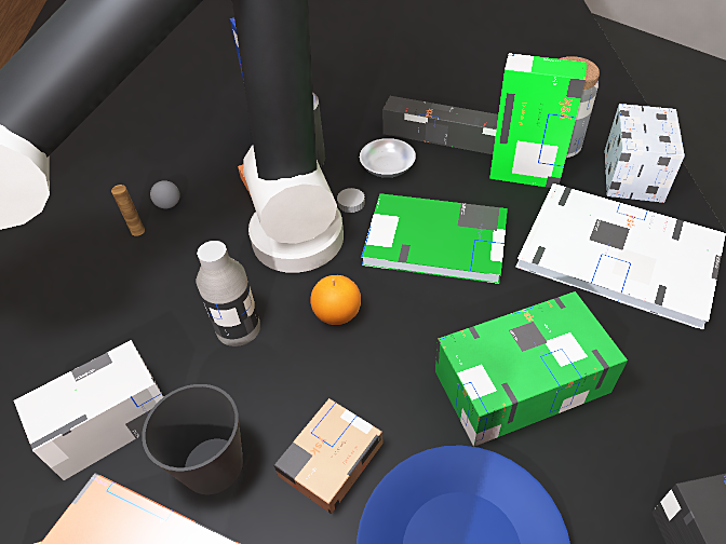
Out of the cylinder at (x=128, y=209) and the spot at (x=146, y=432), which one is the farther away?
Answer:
The cylinder at (x=128, y=209)
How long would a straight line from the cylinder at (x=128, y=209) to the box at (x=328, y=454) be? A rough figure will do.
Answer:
44 centimeters
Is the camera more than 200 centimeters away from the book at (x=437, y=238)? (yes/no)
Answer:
No
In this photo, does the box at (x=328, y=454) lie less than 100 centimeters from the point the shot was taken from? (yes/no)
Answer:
Yes
